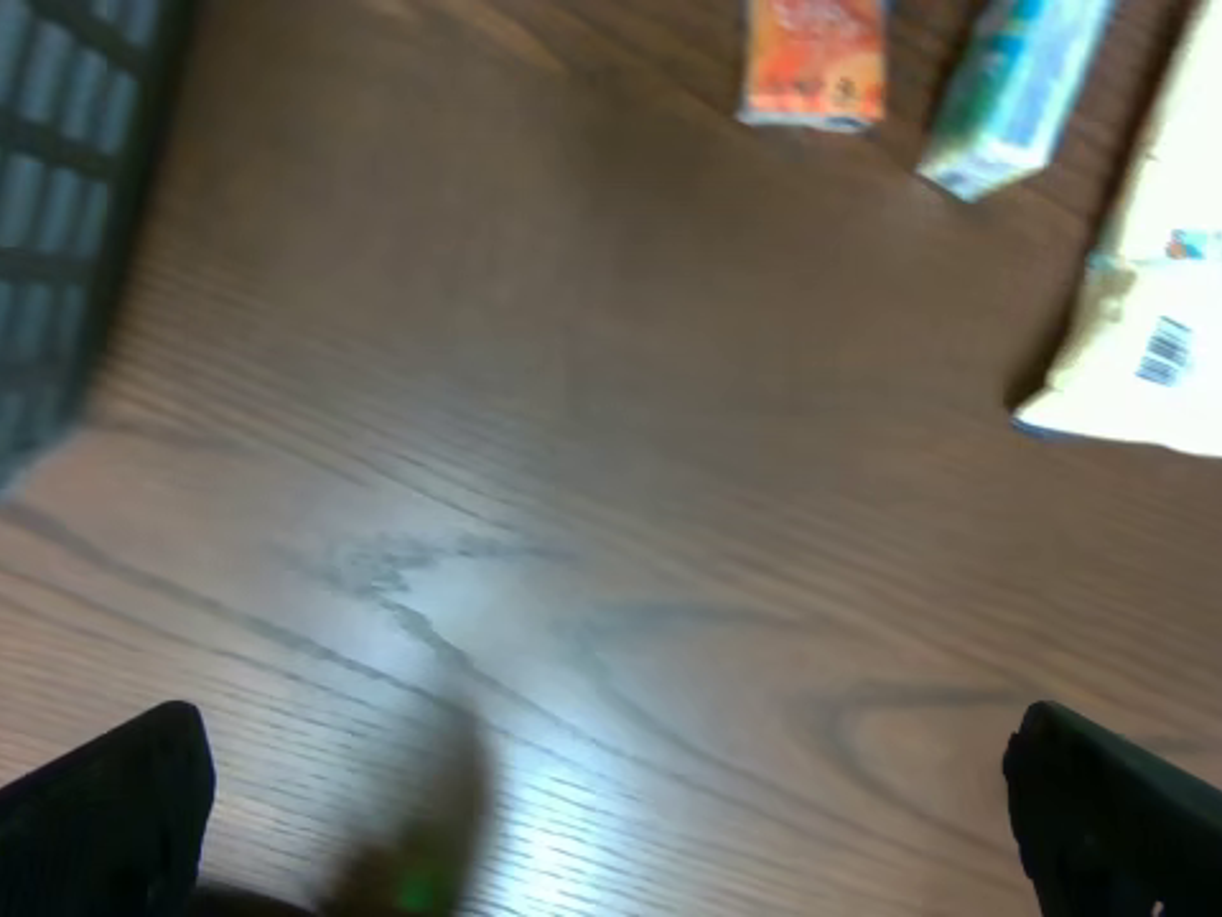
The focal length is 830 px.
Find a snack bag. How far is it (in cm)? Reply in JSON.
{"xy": [813, 85], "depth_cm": 29.4}
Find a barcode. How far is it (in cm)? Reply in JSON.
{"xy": [1164, 365], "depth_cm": 29.8}
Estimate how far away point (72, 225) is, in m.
0.26
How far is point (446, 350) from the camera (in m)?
0.34
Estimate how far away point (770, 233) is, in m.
0.33
